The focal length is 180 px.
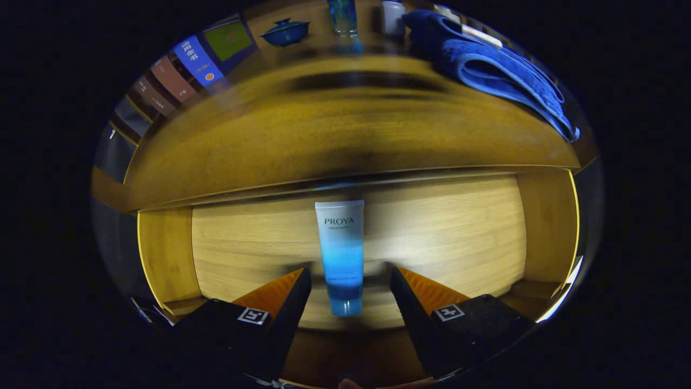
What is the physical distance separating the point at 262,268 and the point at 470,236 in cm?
23.3

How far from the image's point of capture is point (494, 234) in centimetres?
15.4

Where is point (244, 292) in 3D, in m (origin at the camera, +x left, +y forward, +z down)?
(0.130, 0.162, 0.128)

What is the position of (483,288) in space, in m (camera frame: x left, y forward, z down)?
(-0.162, 0.140, 0.120)

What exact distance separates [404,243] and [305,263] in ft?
0.32

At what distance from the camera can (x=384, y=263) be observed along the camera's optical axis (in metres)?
0.16

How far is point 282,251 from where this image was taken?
6.59 inches

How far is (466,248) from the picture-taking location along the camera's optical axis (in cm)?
15.5

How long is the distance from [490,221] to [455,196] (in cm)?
6.6

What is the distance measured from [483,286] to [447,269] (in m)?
0.07

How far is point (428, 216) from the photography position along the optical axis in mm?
159

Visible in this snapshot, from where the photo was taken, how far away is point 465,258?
15.3 cm

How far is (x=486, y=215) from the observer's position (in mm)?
159

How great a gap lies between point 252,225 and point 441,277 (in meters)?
0.21

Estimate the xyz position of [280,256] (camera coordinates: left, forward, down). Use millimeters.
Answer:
(72, 167, 66)

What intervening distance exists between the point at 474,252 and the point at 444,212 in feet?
0.23

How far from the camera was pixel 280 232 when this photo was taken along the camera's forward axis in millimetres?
170

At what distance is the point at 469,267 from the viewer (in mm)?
150
